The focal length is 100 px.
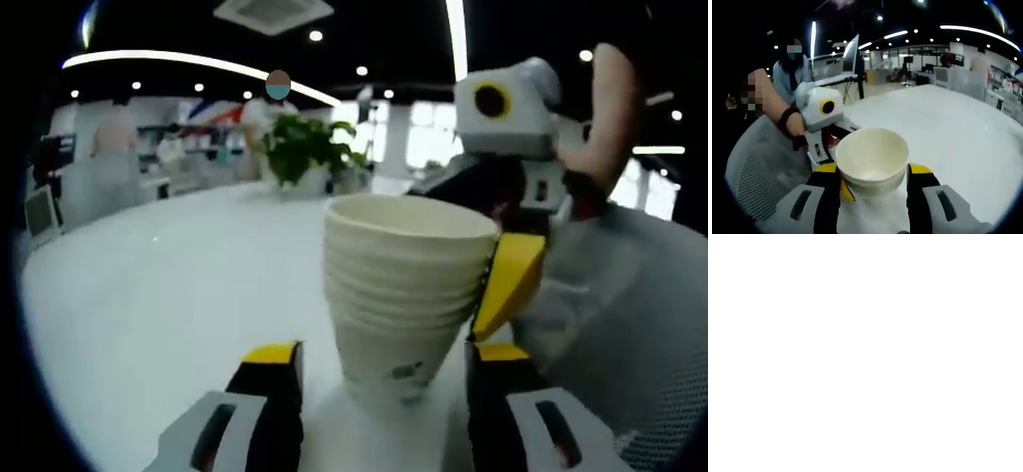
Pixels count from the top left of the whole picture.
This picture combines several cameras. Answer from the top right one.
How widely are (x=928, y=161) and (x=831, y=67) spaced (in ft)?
20.205

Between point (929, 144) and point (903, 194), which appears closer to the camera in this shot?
point (903, 194)

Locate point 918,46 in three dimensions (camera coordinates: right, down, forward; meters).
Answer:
(2.442, -3.824, 4.163)

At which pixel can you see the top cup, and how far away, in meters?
(872, 156), 0.112 meters

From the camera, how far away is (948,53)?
1.776m

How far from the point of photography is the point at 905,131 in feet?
0.998

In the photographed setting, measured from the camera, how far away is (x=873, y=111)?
17.90 inches

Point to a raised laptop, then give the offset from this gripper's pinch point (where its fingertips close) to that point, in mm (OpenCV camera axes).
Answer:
[850,51], offset (-148, -472, 407)

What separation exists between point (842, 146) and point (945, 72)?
2209mm

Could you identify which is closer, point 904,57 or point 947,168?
point 947,168

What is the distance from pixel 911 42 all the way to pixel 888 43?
1349mm

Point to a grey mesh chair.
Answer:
[755,166]

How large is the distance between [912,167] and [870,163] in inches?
1.83

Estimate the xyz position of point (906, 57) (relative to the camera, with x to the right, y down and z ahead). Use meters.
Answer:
(1.530, -2.800, 3.961)

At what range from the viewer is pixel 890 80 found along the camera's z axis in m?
5.232

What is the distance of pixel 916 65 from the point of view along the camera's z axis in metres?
4.521

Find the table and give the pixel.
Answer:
[964,127]

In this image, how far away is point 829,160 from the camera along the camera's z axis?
0.449ft

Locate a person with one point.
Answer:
(792,66)

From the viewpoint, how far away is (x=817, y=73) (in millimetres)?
4839

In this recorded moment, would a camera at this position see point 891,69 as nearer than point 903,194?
No

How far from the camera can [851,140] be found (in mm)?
111
